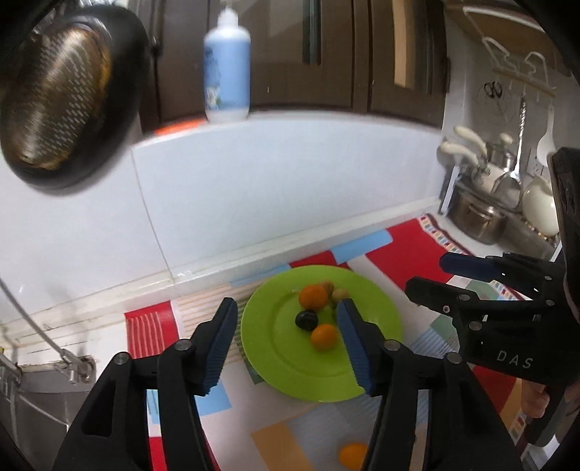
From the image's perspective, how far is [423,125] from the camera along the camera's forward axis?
0.45 meters

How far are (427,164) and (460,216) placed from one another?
19.8 cm

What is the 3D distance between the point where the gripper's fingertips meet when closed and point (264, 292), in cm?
20.3

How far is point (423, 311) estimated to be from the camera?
1.015 feet

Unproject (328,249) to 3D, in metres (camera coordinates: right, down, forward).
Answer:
(0.078, 0.006, 0.412)

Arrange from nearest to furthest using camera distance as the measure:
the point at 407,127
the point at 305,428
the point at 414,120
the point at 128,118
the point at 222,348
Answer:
the point at 222,348, the point at 128,118, the point at 305,428, the point at 407,127, the point at 414,120

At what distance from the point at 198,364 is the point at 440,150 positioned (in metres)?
0.65

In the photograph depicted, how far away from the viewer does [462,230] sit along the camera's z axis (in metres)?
0.50

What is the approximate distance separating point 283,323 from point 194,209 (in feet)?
0.65

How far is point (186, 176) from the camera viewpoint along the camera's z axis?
0.24 metres

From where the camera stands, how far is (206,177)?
258 mm

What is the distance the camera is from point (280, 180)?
310mm

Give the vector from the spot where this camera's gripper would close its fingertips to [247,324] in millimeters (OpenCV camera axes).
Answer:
(-53, 70, 151)

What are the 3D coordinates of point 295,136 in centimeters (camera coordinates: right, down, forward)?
(1.1, -15.1, 28.0)

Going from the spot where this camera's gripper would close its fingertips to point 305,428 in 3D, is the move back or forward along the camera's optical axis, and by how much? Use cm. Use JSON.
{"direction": "forward", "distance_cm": 5.5}

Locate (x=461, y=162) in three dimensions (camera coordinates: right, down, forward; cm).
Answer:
(55.6, -26.7, 51.1)

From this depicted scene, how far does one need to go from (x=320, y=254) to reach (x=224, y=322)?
322 millimetres

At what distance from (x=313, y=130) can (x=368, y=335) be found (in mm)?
285

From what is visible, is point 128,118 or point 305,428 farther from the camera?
point 305,428

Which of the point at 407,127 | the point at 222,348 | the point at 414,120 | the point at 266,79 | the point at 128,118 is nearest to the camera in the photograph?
the point at 222,348

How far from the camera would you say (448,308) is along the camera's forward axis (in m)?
0.10

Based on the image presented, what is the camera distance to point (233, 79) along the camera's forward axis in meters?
0.21

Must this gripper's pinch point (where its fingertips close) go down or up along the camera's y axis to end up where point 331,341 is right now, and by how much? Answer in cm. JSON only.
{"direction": "down", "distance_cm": 8.5}

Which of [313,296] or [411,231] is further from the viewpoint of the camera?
[411,231]

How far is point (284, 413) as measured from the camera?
0.20 metres

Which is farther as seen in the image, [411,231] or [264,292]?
[411,231]

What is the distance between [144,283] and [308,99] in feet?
1.32
